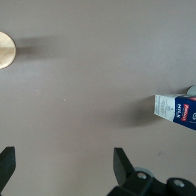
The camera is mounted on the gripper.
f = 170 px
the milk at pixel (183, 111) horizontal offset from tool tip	Right 30.6cm.
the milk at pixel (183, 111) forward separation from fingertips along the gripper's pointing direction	28.7cm.
